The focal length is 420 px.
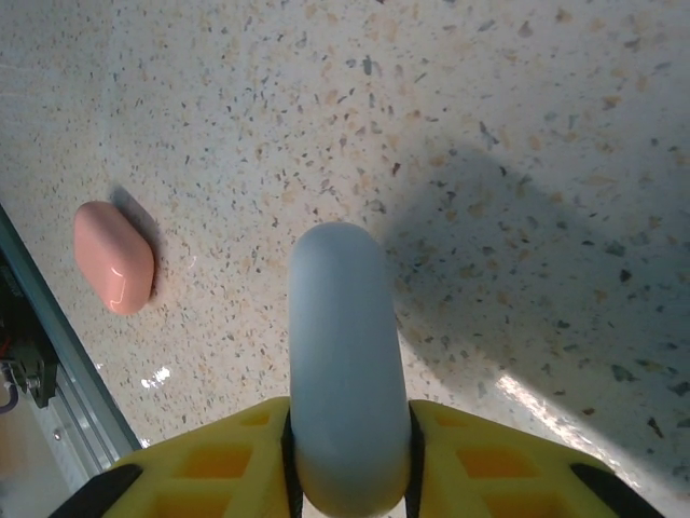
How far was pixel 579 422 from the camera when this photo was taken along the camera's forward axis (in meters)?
0.095

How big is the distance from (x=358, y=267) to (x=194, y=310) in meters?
0.134

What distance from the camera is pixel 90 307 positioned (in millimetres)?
277

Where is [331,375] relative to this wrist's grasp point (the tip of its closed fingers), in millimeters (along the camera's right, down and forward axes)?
(-4, -16, -21)

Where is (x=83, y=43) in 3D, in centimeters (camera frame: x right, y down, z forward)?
(-14.0, -11.7, 22.2)

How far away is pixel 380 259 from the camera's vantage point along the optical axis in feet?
0.284

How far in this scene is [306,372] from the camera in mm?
74

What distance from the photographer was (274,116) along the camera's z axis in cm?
14.1

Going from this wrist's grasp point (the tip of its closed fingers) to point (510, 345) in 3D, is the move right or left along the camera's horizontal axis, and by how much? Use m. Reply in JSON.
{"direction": "right", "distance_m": 0.039}

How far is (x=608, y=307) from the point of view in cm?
8.8

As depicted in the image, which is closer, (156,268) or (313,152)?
(313,152)

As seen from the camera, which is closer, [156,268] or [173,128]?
[173,128]

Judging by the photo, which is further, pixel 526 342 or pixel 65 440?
pixel 65 440

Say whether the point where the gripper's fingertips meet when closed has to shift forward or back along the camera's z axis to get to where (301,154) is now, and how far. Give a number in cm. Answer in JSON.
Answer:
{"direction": "forward", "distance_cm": 4.3}

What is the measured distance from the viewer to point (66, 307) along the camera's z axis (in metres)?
0.308

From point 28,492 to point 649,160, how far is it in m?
0.668

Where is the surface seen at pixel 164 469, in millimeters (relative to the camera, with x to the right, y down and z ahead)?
(-27, 31, 62)

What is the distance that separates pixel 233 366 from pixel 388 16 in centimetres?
14.3

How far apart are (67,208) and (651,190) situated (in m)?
0.312

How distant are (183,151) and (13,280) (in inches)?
12.58

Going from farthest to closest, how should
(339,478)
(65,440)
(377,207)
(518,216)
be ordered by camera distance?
1. (65,440)
2. (377,207)
3. (518,216)
4. (339,478)

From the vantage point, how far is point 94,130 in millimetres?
230

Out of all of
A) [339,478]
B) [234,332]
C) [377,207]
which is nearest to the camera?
[339,478]

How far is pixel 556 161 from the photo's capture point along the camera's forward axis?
0.294 ft

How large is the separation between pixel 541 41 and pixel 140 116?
17.7 centimetres

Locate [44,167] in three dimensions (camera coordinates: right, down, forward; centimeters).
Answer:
(-21.0, -6.6, 29.1)

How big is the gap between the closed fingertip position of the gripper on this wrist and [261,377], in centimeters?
8.5
